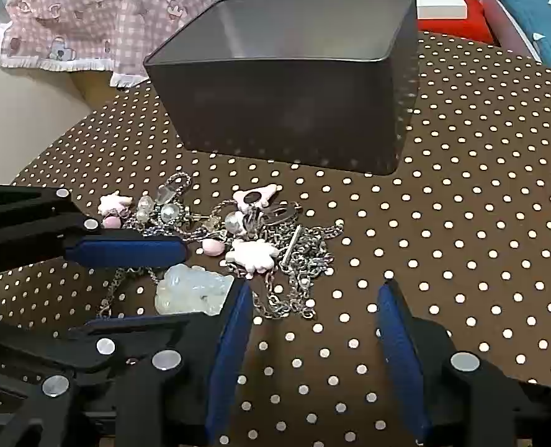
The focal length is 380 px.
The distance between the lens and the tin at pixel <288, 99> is 179 millimeters.
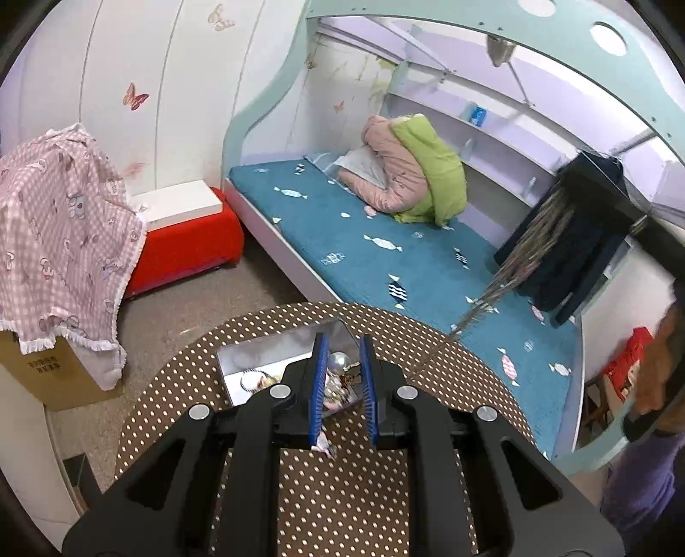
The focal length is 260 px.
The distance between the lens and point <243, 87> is 995 millimeters.
